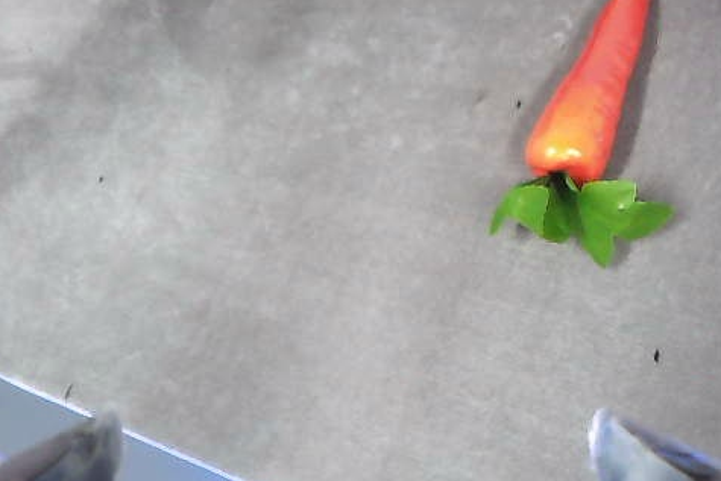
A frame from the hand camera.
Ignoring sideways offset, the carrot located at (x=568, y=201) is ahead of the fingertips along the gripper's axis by 21.9 centimetres.
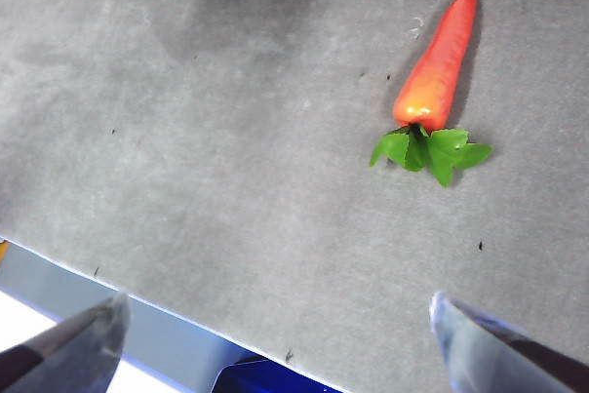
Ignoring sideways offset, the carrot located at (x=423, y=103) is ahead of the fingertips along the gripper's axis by 21.8 centimetres.
